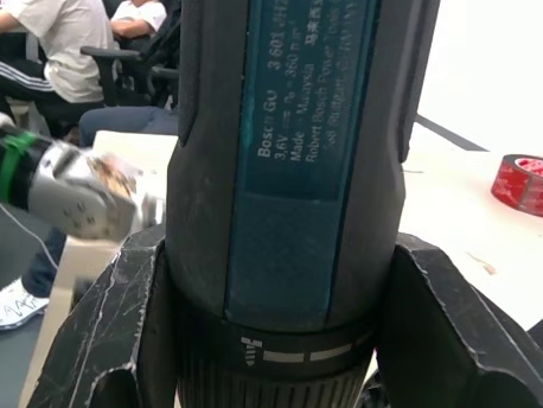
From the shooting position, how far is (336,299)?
7.0cm

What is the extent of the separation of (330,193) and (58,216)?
0.293 m

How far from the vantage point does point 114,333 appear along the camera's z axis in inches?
2.33

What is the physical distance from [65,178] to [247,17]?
0.280m

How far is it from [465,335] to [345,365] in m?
0.022

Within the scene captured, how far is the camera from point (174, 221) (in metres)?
0.070

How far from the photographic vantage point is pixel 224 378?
76mm

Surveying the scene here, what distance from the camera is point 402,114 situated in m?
0.064

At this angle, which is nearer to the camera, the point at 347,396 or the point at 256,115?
the point at 256,115

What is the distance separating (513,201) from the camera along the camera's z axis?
631 mm

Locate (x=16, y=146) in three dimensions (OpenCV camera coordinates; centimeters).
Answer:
(-17.1, -3.9, 30.1)

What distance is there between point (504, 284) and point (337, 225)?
0.444 meters

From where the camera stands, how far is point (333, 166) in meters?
0.062

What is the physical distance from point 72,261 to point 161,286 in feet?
0.970

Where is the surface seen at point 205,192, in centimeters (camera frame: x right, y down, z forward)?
(-0.9, -0.2, 6.5)

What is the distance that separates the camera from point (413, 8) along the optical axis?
5.9 centimetres

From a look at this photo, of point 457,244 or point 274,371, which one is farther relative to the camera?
point 457,244

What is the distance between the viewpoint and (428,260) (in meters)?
0.075

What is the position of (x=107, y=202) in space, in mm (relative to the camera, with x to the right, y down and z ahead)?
(-111, -1, 310)

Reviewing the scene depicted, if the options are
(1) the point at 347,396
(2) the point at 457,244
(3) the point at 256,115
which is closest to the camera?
(3) the point at 256,115

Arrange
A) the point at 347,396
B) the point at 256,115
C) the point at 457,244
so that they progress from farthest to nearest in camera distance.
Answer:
the point at 457,244
the point at 347,396
the point at 256,115

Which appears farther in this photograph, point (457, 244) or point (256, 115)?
point (457, 244)
